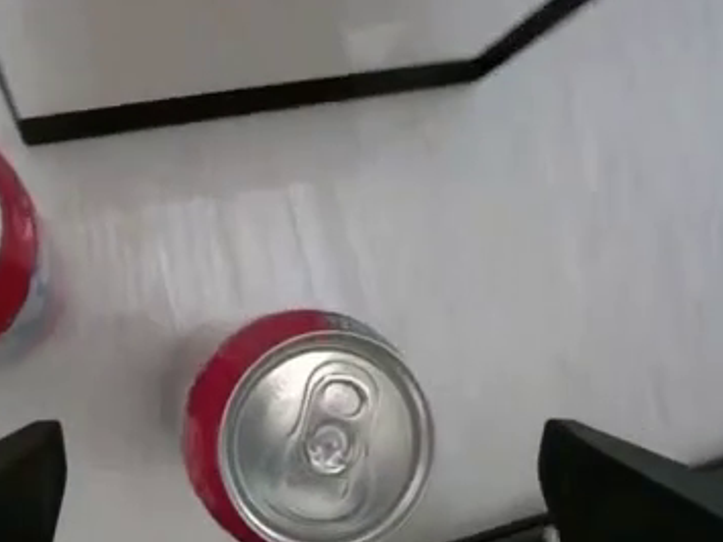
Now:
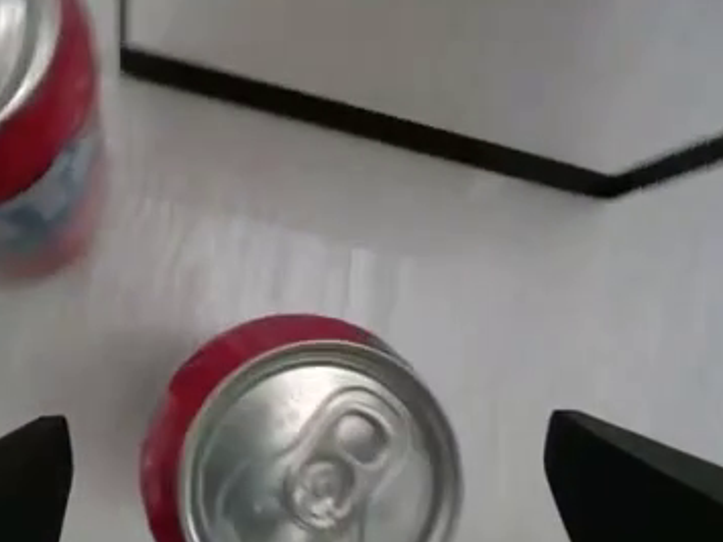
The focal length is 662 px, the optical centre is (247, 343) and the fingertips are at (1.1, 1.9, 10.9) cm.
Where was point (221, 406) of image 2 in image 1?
[238, 416]
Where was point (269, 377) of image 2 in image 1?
[264, 379]
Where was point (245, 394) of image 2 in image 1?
[251, 399]
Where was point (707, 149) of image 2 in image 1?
[555, 6]
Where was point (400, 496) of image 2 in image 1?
[393, 426]
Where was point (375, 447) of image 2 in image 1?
[356, 400]
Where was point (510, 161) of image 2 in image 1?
[380, 82]
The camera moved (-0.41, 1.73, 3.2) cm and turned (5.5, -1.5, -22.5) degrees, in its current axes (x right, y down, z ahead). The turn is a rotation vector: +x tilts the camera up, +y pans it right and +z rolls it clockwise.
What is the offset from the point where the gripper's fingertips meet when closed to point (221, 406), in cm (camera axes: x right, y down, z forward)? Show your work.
Same point in image 1: (238, 416)
Lens distortion: small
With the camera's turn undone = (238, 416) rotated by (-5.5, 1.5, 22.5) degrees = (215, 474)
Disparity in y = 474 - 406 = 68 px
Pixels from centre = 474 - 343 = 131 px
Depth = (focal length * move down - pixels from centre * move ahead) / disparity = (662 * 1.73 - 131 * 3.2) / 68 = (1145.26 - 419.2) / 68 = 726.06 / 68 = 10.7 cm
Right of the camera = (x - centre x) * depth / focal length = (221 - 247) * 10.7 / 662 = -0.4 cm
Down from the camera = (y - centre y) * depth / focal length = (406 - 343) * 10.7 / 662 = 1.0 cm
From the fingertips = (right, down, depth) - fingertips = (-0.4, 1.0, 10.7) - (1.1, 1.9, 10.9) = (-1.5, -0.9, -0.2) cm
If I closed now, would that point be between the fingertips? yes
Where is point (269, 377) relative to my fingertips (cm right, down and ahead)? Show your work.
Same point in image 1: (264, 379)
Lens distortion: small
With the camera's turn undone = (264, 379) rotated by (-5.5, 1.5, 22.5) degrees = (254, 449)
Disparity in y = 449 - 377 = 72 px
Pixels from centre = 449 - 343 = 106 px
Depth = (focal length * move down - pixels from centre * move ahead) / disparity = (662 * 1.73 - 106 * 3.2) / 72 = (1145.26 - 339.2) / 72 = 806.06 / 72 = 11.2 cm
Right of the camera = (x - centre x) * depth / focal length = (269 - 247) * 11.2 / 662 = 0.4 cm
Down from the camera = (y - centre y) * depth / focal length = (377 - 343) * 11.2 / 662 = 0.6 cm
From the fingertips = (right, down, depth) - fingertips = (0.4, 0.6, 11.2) - (1.1, 1.9, 10.9) = (-0.7, -1.3, 0.3) cm
If I closed now, would that point be between the fingertips? maybe
